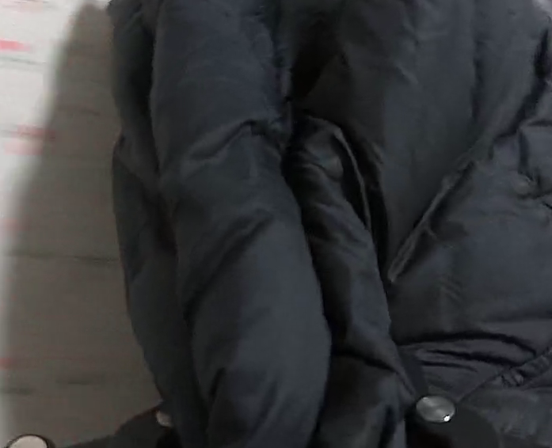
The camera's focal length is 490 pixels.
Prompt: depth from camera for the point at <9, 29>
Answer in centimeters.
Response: about 17 centimeters

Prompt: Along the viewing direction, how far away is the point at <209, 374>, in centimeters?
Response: about 7 centimeters

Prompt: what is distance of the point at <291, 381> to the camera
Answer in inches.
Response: about 3 inches

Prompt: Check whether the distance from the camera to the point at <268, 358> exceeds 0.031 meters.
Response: yes

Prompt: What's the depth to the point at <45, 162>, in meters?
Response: about 0.17 meters

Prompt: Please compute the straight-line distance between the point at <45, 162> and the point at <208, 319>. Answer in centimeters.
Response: about 12 centimeters

